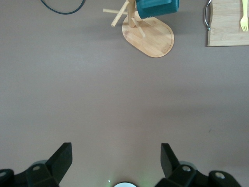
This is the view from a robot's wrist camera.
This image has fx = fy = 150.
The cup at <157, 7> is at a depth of 36 cm.
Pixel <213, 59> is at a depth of 61 cm.
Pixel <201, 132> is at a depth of 66 cm.
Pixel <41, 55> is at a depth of 64 cm.
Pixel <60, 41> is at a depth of 63 cm.
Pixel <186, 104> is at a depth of 65 cm.
